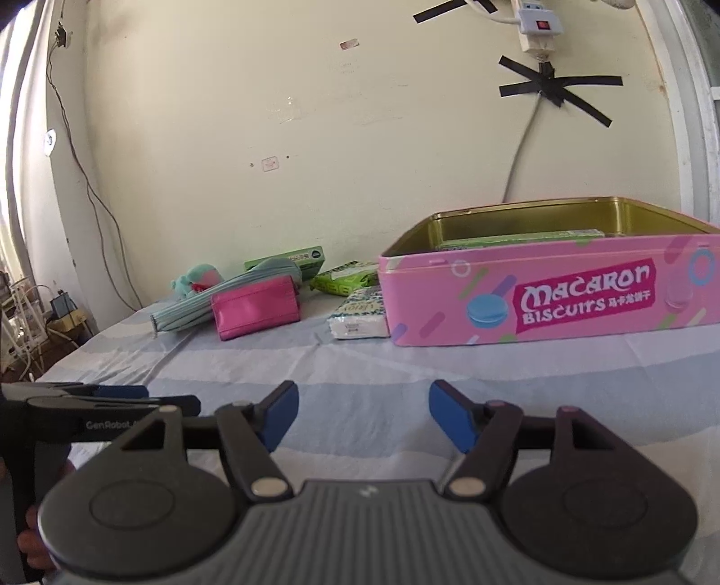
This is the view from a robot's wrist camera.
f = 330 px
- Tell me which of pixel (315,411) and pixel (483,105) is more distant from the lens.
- Pixel (483,105)
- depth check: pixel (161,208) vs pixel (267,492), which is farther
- Pixel (161,208)
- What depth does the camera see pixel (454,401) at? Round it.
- 11cm
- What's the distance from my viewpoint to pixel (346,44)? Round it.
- 44cm
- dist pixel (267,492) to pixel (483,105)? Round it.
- 56cm
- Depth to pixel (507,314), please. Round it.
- 22cm
